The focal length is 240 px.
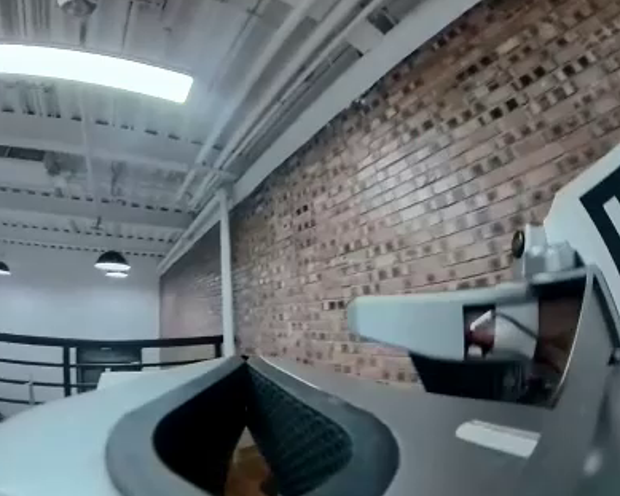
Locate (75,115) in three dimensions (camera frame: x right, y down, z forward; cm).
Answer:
(-212.0, -128.9, 139.4)

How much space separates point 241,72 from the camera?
1.639 meters

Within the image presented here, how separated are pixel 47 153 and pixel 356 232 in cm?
303.2

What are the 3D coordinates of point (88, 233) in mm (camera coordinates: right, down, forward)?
(-4894, -306, 3938)

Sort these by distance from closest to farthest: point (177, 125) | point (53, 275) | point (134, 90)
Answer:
point (134, 90)
point (177, 125)
point (53, 275)

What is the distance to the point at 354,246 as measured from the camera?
4.478ft

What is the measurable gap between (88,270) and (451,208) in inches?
277.79

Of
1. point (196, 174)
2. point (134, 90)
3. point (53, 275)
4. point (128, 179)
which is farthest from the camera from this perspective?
point (53, 275)

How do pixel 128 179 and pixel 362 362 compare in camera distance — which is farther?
pixel 128 179

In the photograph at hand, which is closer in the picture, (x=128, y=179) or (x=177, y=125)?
(x=177, y=125)

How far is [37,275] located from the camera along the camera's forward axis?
11.382 feet

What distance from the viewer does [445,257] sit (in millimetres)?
1002

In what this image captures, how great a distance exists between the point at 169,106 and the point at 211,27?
865 millimetres

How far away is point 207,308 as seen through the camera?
2968 mm

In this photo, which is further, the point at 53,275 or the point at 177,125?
the point at 53,275

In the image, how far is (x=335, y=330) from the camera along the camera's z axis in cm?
140.0

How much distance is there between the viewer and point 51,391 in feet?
10.943

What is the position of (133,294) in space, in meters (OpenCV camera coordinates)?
(-4.528, 1.275, 5.116)

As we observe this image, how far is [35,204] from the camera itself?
6.883ft

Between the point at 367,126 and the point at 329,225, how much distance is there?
2.054ft

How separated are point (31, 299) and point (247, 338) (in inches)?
237.98

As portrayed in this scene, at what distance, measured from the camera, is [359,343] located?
1.270m

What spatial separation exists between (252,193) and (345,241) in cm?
126.6
